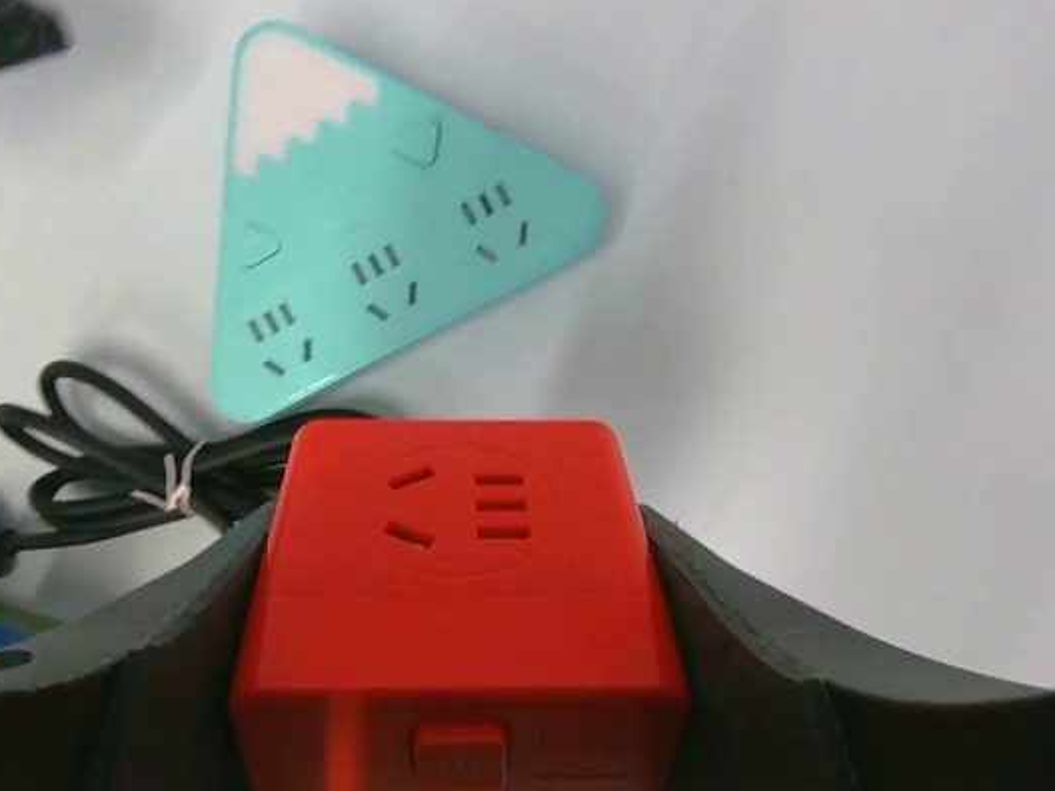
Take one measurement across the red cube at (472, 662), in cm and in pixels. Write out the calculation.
True span ≈ 5.6 cm
Endpoints: (238, 662), (682, 662)
Span in the image = 682 − 238 = 444 px
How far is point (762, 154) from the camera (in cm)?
27.4
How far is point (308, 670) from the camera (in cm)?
9.6
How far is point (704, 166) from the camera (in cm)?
27.7
